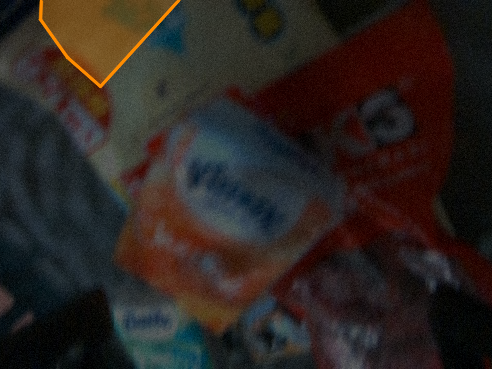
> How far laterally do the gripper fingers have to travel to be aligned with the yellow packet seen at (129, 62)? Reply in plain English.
Measured left/right from the fingertips, the yellow packet seen at (129, 62) sits 49 mm to the left.
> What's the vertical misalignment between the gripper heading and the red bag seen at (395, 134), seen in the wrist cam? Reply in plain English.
In the gripper frame, the vertical correction needed to align with the red bag seen at (395, 134) is 38 mm up.
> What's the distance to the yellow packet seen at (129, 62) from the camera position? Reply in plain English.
The z-distance from the camera to the yellow packet seen at (129, 62) is 116 mm.
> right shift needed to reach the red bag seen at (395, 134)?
yes
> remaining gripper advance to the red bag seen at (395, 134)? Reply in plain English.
Depth-wise, along the approach, the red bag seen at (395, 134) lies in front of the fingers by 37 mm.
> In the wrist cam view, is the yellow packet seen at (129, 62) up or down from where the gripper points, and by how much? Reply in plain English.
The gripper's vertical error to the yellow packet seen at (129, 62), expressed in its own frame, is 60 mm up.
